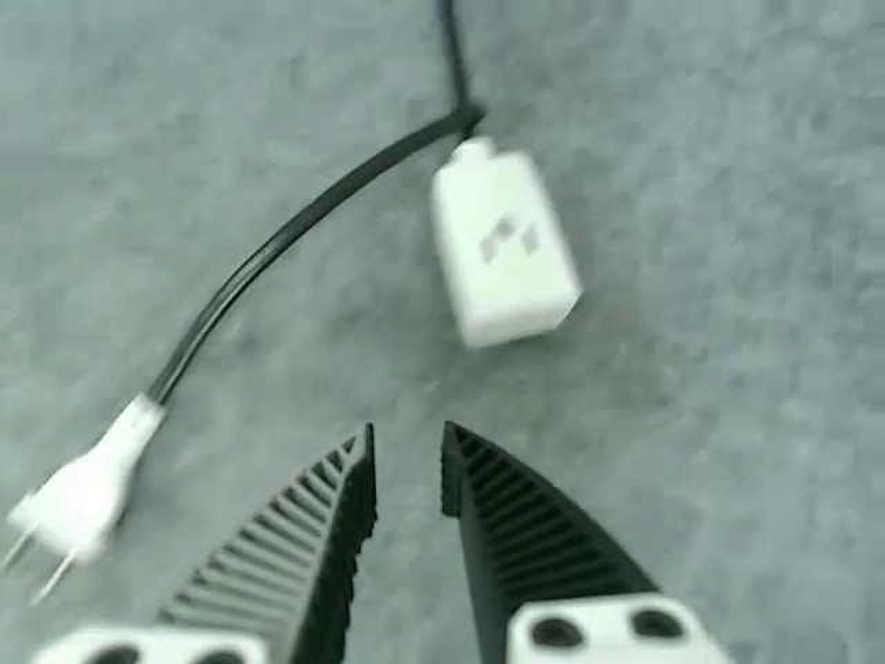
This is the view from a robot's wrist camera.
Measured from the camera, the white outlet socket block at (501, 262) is 6.5 in away.
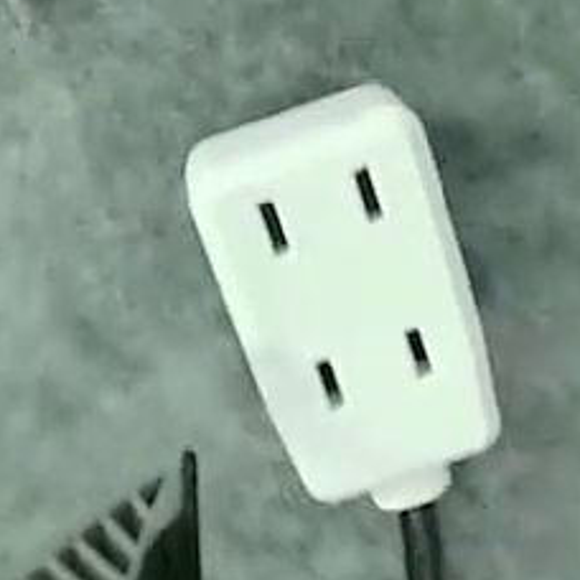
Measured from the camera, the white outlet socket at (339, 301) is 5.6 in away.
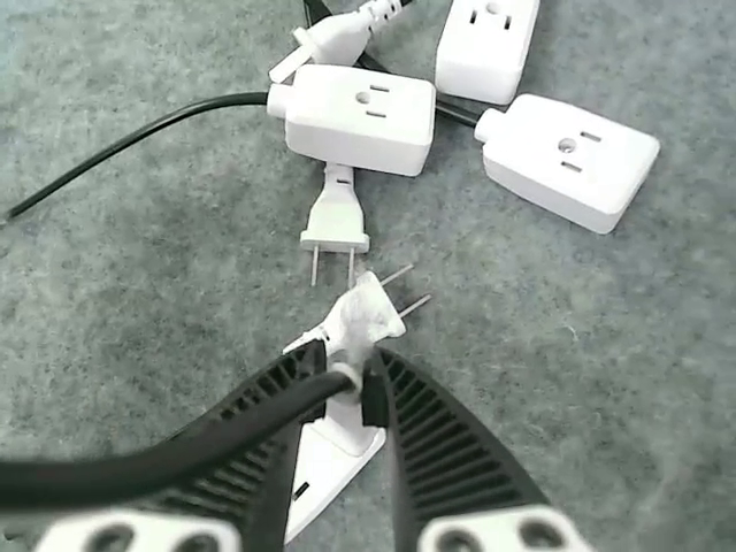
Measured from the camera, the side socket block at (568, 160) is 6.6 in away.
